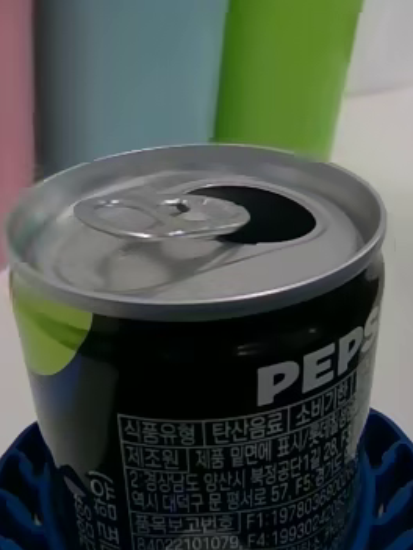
How much farther the spot at pixel (305, 72) is than the spot at pixel (388, 357) from the camera: 14.8 centimeters.
The Euclidean distance from the spot at pixel (158, 42) to the spot at pixel (305, 72) measures 16.5 centimeters.
Of the two, the spot at pixel (155, 141) and the spot at pixel (399, 127), the one nearest the camera is the spot at pixel (155, 141).
The spot at pixel (155, 77) sits 43.7 centimeters from the camera.
The spot at pixel (27, 75) and the spot at pixel (399, 127) are 52.8 centimeters apart.
From the lens, the spot at pixel (27, 75) is about 39.6 centimeters away.
In this image, the depth of the spot at pixel (158, 42) is roughly 42.2 centimeters.
